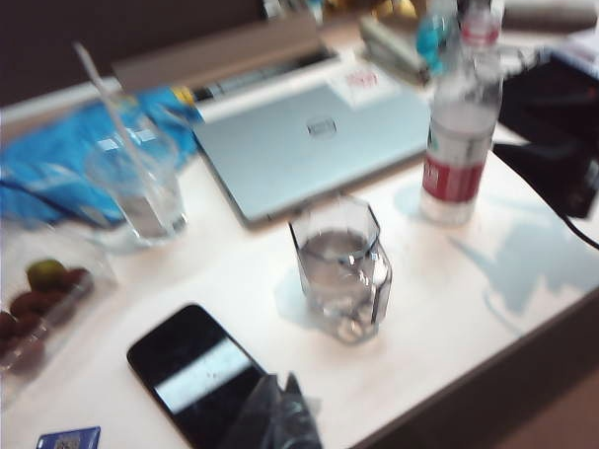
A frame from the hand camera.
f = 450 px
teleop check: sideways distance from claw to the black phone, in cm? Write numbers in words.

Eleven centimetres to the left

Robot, how far forward along the gripper's pointing direction is the black phone from your fingertips, in cm? Write numbers in words.

Twenty-two centimetres

